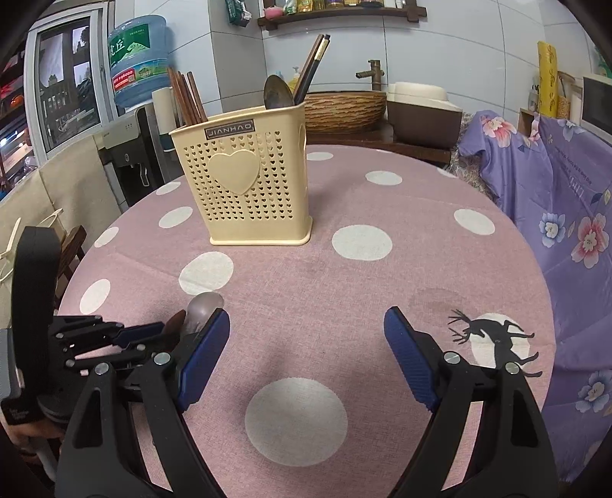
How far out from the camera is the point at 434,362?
0.069 metres

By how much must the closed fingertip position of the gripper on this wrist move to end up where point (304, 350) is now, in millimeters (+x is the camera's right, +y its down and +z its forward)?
(-3, 45, 46)

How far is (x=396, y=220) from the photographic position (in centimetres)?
30.2

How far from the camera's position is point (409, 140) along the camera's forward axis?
1.918ft

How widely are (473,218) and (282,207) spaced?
283 millimetres

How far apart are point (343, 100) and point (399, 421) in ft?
2.443

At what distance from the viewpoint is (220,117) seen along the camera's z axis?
24.5cm

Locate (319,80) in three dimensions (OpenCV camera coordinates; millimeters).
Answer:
(60, -795, 921)

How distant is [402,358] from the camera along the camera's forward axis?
0.287 ft

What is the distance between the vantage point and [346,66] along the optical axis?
83.9 centimetres

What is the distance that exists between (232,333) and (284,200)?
5.59 inches

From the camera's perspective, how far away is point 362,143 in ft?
2.075

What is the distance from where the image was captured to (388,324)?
0.109 m

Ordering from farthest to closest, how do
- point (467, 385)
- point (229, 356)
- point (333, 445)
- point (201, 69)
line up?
point (201, 69), point (229, 356), point (333, 445), point (467, 385)

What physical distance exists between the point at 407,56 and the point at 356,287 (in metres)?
1.088

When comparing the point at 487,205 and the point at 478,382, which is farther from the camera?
the point at 487,205

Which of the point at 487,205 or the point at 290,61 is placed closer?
the point at 487,205

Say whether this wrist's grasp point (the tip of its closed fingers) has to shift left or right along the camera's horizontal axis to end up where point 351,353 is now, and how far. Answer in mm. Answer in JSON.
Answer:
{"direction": "right", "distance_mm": 34}

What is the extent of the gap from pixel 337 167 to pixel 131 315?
0.443m

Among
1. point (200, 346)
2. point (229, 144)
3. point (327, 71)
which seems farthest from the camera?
point (327, 71)

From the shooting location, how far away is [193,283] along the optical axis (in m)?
0.243

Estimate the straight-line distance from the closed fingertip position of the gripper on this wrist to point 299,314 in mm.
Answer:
78

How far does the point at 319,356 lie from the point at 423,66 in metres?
1.161

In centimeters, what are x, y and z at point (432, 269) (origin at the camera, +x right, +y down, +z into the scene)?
(13.5, 2.4, 22.6)

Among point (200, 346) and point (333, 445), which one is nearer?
point (200, 346)

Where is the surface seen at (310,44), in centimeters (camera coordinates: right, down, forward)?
(1.6, -95.8, 80.4)

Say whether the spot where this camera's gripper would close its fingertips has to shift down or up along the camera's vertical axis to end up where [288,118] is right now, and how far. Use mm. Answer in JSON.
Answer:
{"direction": "up", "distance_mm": 150}
